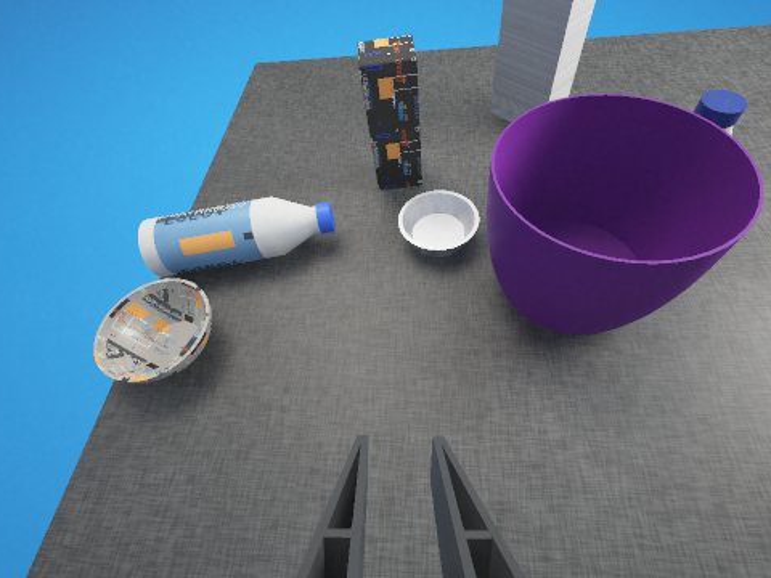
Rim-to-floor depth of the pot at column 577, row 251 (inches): 5 inches
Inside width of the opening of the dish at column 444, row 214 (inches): 3 inches
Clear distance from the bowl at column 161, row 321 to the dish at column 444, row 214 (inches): 7 inches
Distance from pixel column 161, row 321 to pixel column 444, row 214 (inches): 12 inches
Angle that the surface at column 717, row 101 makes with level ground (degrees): 1 deg
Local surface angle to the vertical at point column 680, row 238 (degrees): 10 deg
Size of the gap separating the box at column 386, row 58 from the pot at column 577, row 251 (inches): 4 inches
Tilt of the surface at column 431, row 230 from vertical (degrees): 90 deg
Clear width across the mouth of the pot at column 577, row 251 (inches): 6 inches
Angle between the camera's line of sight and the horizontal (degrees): 56 deg
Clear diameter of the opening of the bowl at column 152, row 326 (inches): 4 inches
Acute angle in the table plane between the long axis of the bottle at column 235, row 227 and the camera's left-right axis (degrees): 8 deg
